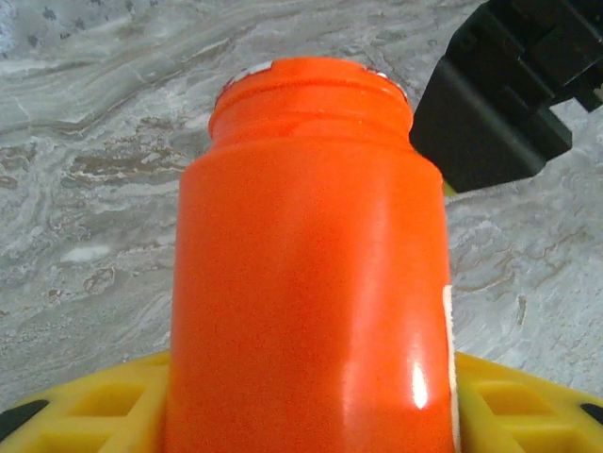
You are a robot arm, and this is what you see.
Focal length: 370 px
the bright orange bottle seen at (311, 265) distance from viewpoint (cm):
5.4
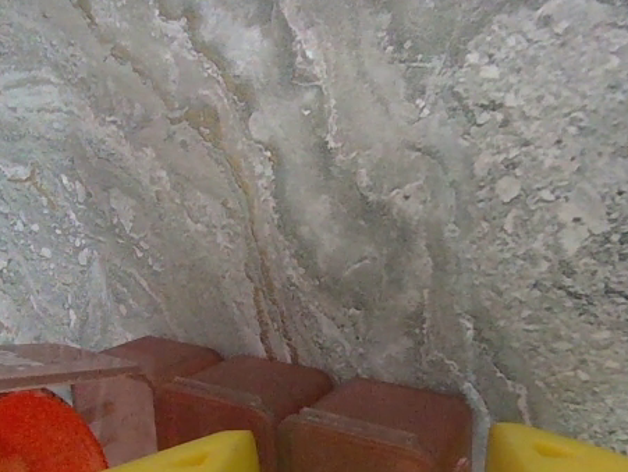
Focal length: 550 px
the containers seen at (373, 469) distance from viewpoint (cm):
8.1
